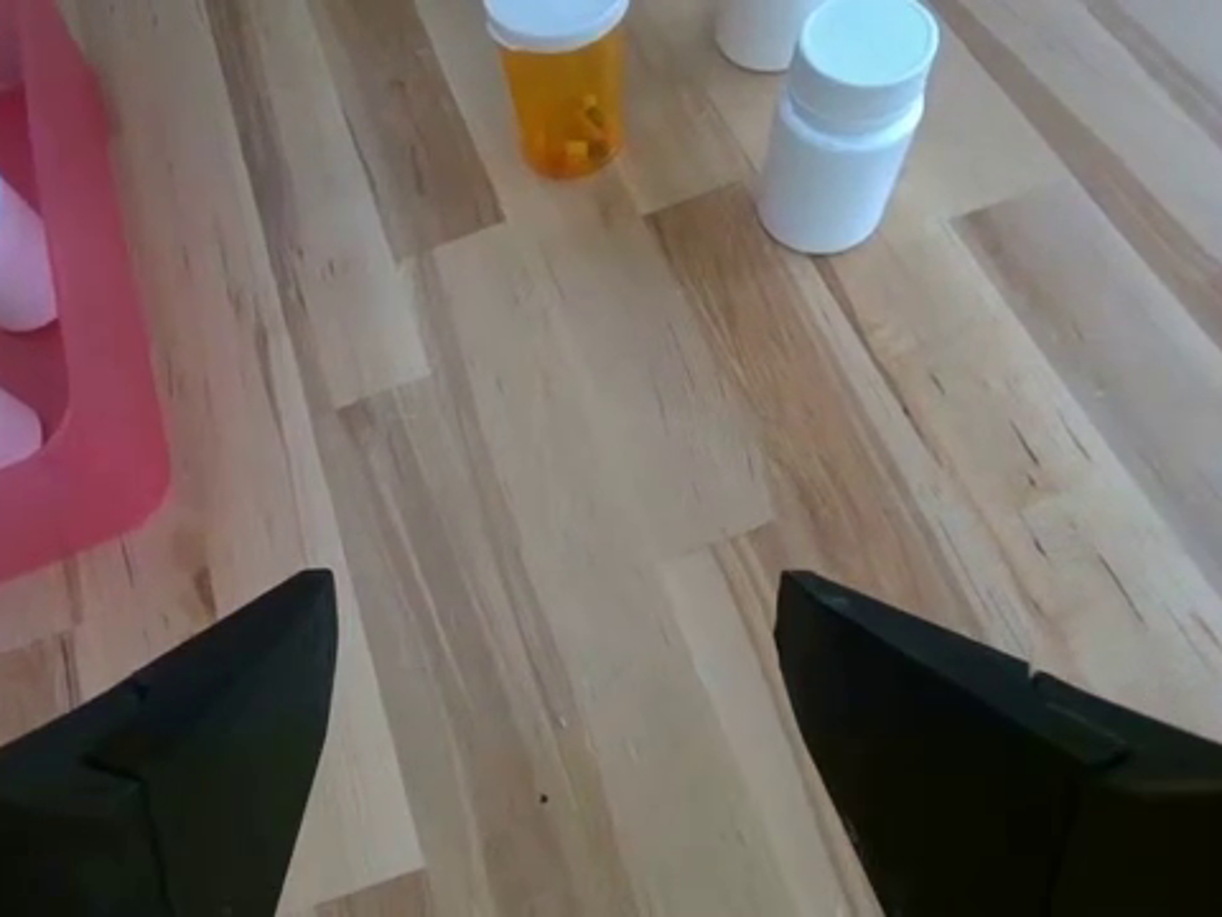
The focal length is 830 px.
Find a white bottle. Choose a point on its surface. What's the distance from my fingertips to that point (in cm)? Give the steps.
Where the fingertips would meet: at (571, 601), depth ~ 10.9 cm
White bottle: at (869, 42), depth ~ 21.6 cm
Forward = object depth - fingertip depth = 21.6 - 10.9 = 10.7 cm
Right of the fingertips ~ 8.9 cm
Down from the fingertips ~ -12.9 cm
Straight-line distance = sqrt(forward**2 + right**2 + down**2) = sqrt(10.7**2 + 8.9**2 + (-12.9)**2) = 19.0 cm
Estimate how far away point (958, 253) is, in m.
0.265
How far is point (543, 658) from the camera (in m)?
0.237
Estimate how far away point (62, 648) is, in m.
0.262
